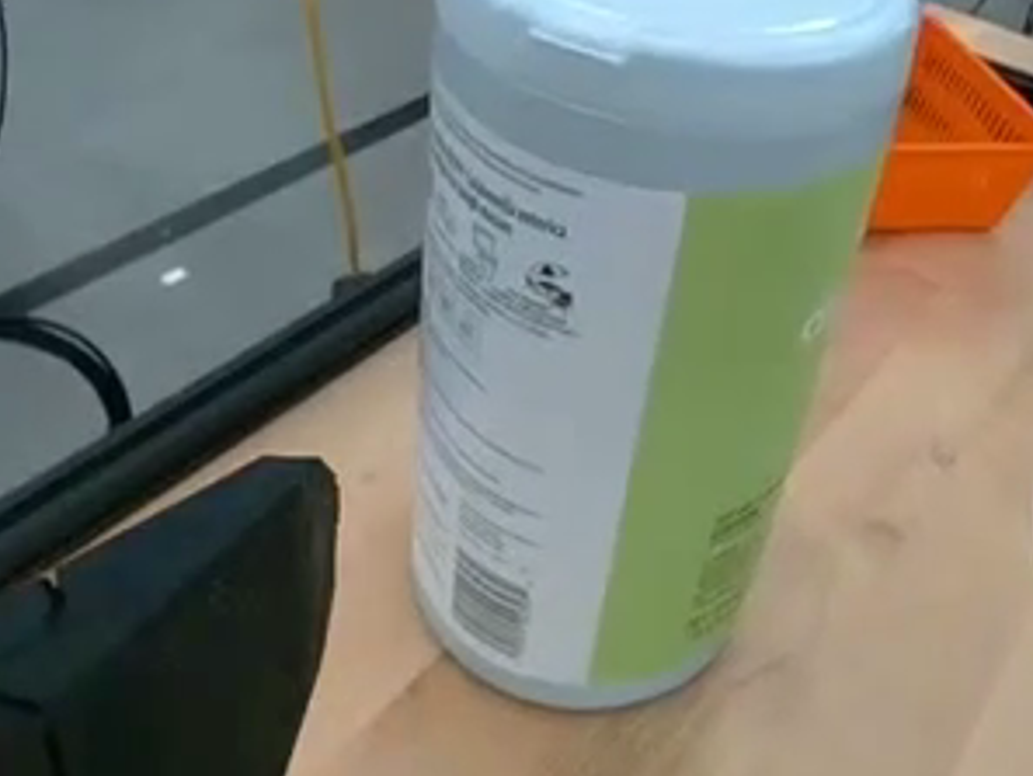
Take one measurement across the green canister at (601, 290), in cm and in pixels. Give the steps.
Actual span ≈ 9.6 cm
Endpoints: (426, 276), (832, 309)
Apparent span = √((832 − 426)² + (309 − 276)²) = 407 px
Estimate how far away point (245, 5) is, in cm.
259.8
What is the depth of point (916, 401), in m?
0.46
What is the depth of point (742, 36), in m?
0.21
